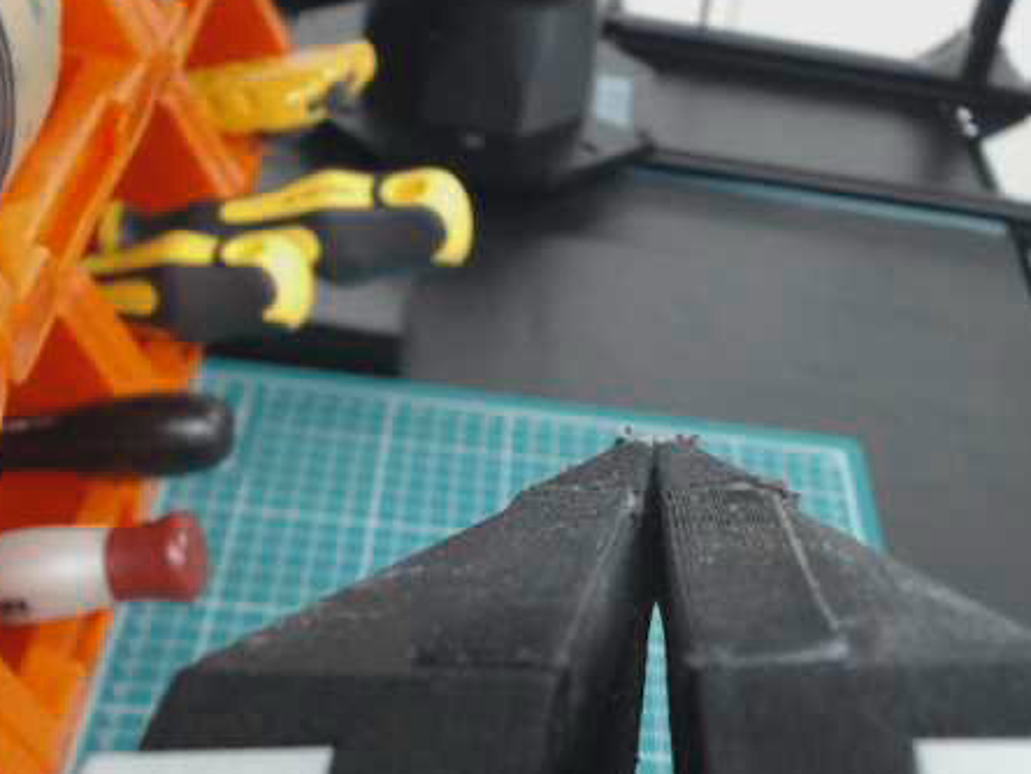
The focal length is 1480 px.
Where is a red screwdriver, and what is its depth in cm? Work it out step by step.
Pixel: (70, 568)
Endpoints: (81, 528), (90, 613)
Apparent span = √((90 − 81)² + (613 − 528)²) = 85 px
Actual span ≈ 1.7 cm
Depth = focal length × actual span / apparent span = 1480 × 1.7 / 85 = 29.6 cm
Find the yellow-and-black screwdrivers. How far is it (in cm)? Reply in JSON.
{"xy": [279, 242], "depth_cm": 37.0}
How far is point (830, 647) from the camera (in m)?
0.076
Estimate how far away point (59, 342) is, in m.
0.326
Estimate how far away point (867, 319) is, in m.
0.714
